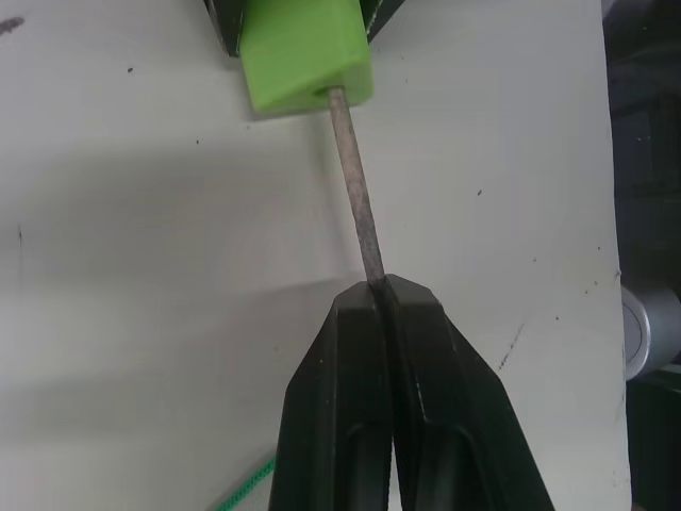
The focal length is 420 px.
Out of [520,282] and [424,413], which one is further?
[520,282]

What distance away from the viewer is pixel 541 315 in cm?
13.5

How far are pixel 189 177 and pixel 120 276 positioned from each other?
0.096ft

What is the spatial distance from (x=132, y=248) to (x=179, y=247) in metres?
0.011

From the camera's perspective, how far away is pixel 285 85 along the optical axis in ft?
0.291

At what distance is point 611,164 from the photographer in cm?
13.6

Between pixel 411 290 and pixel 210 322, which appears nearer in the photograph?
pixel 411 290

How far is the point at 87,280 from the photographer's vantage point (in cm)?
9.9

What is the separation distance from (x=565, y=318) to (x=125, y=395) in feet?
0.434

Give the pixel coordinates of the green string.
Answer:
[242,492]

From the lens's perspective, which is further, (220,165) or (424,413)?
(220,165)

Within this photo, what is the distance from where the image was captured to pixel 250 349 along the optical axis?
0.109 meters

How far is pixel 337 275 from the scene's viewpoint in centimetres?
11.4

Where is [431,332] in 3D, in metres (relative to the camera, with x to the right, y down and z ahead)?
(0.015, 0.013, 0.070)

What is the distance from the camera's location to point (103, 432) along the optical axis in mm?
102

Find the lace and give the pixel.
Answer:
[356,191]

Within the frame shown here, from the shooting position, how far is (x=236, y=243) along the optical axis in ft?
0.350

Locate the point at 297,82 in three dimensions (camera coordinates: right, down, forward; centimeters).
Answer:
(-0.9, -3.6, 8.8)

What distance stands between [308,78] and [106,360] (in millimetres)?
81
